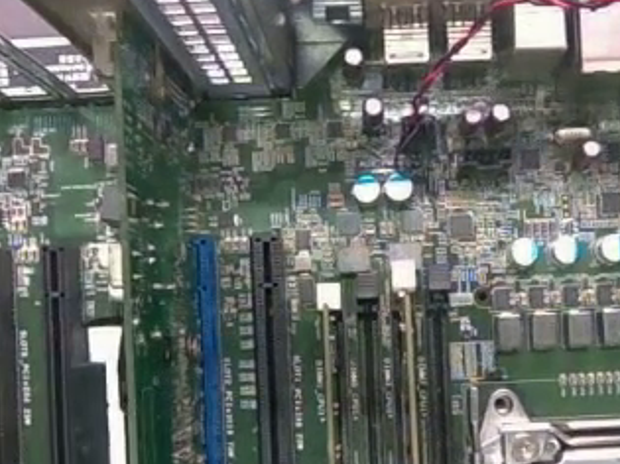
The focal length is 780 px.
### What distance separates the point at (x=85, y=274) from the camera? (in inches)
9.5 in

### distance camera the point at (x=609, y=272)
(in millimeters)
227 mm

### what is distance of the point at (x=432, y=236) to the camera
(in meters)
0.233 m

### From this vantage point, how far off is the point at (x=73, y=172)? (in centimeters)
24.5 cm

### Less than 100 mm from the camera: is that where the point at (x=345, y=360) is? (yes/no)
no

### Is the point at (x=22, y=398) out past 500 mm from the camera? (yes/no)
no

